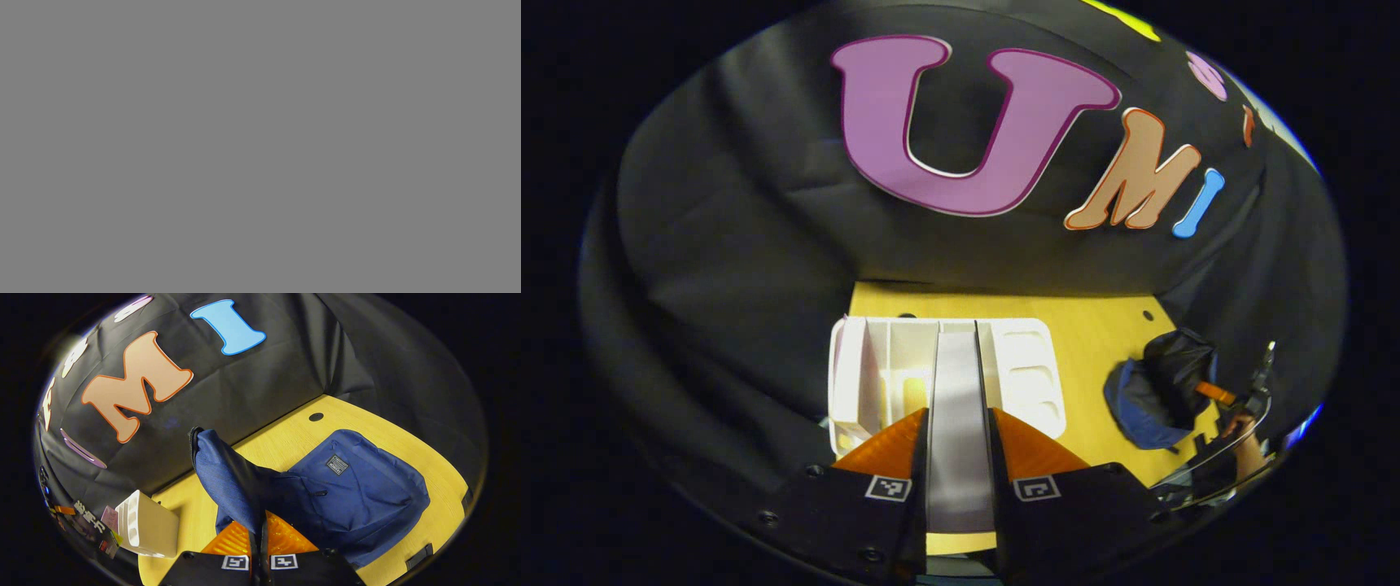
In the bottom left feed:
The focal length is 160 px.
Is the spot at (x=208, y=471) at a shallower depth than the bookshelf near (x=151, y=530)?
(1) No (2) Yes
Answer: (2) Yes
Has the spot at (x=214, y=373) got more than 200 mm of space between it and the camera?
(1) Yes (2) No
Answer: (1) Yes
At what distance from the camera does the spot at (x=345, y=395) appear?
(1) 524 mm (2) 177 mm (3) 305 mm
Answer: (1) 524 mm
closer to camera: the spot at (x=153, y=384) or the spot at (x=366, y=363)?
(1) the spot at (x=366, y=363) (2) the spot at (x=153, y=384)
Answer: (2) the spot at (x=153, y=384)
How far does the camera sit from the spot at (x=356, y=425)?
(1) 383 mm (2) 124 mm (3) 70 mm (4) 218 mm
Answer: (1) 383 mm
